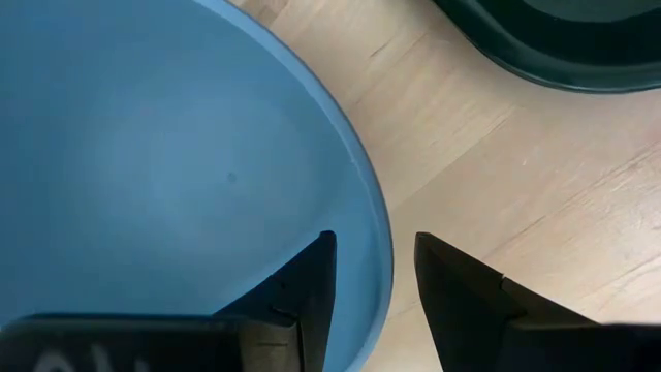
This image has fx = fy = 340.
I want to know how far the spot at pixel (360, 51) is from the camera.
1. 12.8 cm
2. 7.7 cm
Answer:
1
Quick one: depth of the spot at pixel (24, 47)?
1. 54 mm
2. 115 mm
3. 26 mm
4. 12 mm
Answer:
2
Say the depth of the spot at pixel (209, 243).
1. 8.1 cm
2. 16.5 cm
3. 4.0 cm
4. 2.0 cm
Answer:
2
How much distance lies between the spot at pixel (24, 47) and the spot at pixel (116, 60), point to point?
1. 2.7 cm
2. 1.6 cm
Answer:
1
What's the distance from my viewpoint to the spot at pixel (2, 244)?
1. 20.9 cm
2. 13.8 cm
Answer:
2
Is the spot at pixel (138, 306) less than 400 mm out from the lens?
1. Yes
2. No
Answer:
1
